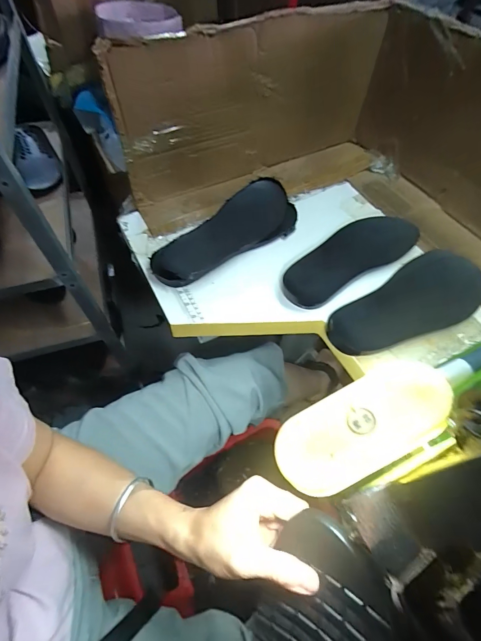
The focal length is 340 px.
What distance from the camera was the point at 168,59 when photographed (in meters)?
0.489

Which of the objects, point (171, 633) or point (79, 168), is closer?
point (171, 633)

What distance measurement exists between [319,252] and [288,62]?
0.316 meters

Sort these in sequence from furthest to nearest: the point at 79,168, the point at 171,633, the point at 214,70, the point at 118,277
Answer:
the point at 118,277, the point at 79,168, the point at 214,70, the point at 171,633

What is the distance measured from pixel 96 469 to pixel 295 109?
2.143 ft

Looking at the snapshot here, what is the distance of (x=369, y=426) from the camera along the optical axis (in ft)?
0.478

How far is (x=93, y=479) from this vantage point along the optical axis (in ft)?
1.141

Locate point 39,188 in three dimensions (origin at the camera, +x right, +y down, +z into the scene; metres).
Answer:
(-0.477, -0.313, 0.808)

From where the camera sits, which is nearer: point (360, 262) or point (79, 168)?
point (360, 262)

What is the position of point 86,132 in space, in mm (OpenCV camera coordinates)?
(-413, -505, 912)

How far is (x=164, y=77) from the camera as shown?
20.28 inches

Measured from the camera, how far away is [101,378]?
105.3 centimetres

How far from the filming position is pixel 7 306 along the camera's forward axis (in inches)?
35.31

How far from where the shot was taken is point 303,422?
0.155m

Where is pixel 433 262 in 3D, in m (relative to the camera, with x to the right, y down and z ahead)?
(0.313, -0.095, 0.551)

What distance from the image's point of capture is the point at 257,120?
1.982 ft

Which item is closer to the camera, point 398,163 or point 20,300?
point 398,163

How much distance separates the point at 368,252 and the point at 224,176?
30.4cm

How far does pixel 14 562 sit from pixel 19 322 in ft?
2.380

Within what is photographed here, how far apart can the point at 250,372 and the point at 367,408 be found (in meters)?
0.423

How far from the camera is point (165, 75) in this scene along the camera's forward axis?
20.14 inches

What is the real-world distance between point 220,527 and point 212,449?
326 mm

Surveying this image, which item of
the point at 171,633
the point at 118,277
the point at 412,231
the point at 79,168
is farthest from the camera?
the point at 118,277
